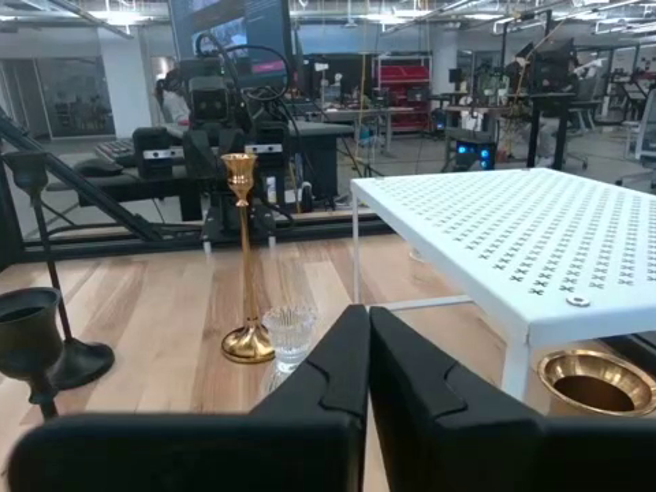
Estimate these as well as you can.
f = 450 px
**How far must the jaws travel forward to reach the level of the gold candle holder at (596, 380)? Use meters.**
0.021m in the pointing direction.

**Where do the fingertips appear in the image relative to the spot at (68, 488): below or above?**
The fingertips appear above the spot at (68, 488) in the image.

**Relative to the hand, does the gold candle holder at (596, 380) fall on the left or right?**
Right, as far as I can tell.

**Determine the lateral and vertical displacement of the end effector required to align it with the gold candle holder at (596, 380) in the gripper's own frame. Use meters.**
The gripper should go 0.075m right and 0.032m down.

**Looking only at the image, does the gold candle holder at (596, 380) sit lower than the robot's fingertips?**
Yes.

